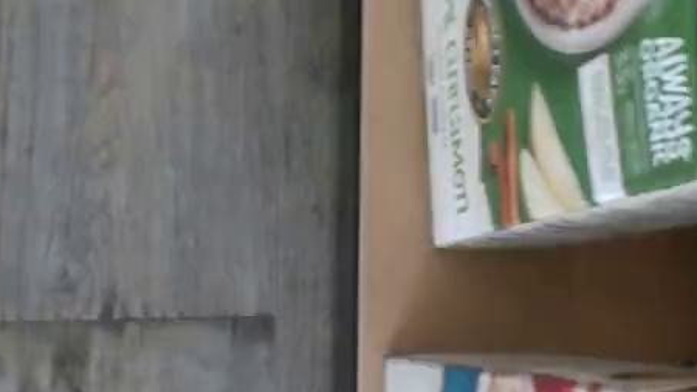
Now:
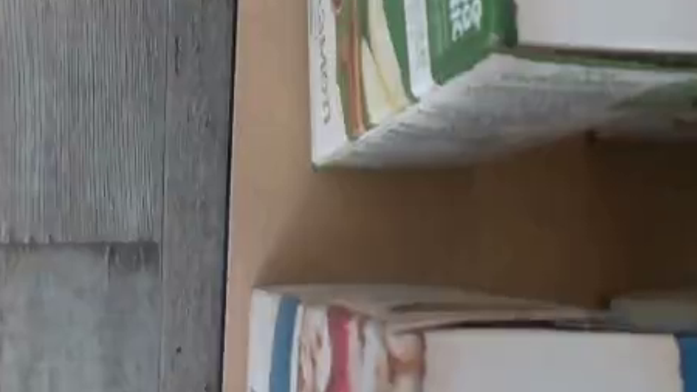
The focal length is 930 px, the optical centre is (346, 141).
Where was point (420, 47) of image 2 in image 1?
[608, 165]
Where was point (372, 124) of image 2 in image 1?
[530, 219]
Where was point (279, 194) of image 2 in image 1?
[404, 274]
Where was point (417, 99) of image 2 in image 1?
[597, 204]
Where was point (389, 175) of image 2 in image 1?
[499, 257]
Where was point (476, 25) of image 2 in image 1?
[684, 157]
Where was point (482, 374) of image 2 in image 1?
out of view
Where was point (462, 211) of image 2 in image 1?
[564, 288]
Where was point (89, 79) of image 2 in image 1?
[210, 170]
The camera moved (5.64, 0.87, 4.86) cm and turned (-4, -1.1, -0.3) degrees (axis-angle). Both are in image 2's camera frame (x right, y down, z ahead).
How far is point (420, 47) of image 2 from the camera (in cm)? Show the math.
In image 1: (608, 165)
Lens distortion: small
Without the rotation = (608, 165) rotated by (4, 1.1, 0.3) degrees = (628, 101)
Shift in x = 628 - 420 = 208 px
Pixels from centre = 628 - 346 = 282 px
Depth = (focal length × move right - pixels from centre × move ahead) / shift = (930 × 5.64 - 282 × 4.86) / 208 = (5245.2 - 1370.52) / 208 = 3874.68 / 208 = 18.6 cm
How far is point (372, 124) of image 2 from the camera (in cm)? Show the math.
In image 1: (530, 219)
Lens distortion: small
Without the rotation = (530, 219) rotated by (4, 1.1, 0.3) degrees = (548, 155)
Shift in x = 548 - 372 = 176 px
Pixels from centre = 548 - 346 = 202 px
Depth = (focal length × move right - pixels from centre × move ahead) / shift = (930 × 5.64 - 202 × 4.86) / 176 = (5245.2 - 981.72) / 176 = 4263.48 / 176 = 24.2 cm
